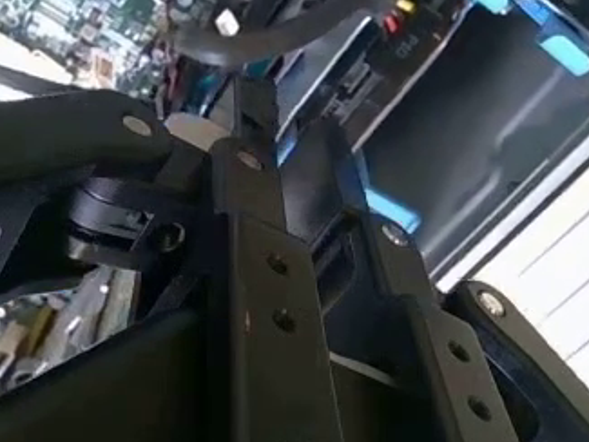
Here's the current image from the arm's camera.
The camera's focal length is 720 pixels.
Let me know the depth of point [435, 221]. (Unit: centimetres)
25.7 centimetres.
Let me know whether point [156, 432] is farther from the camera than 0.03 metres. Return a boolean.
True
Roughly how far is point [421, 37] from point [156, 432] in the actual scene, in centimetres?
15.4 centimetres.
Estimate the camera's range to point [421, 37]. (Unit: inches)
7.8 inches.
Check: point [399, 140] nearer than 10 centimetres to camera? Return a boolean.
False
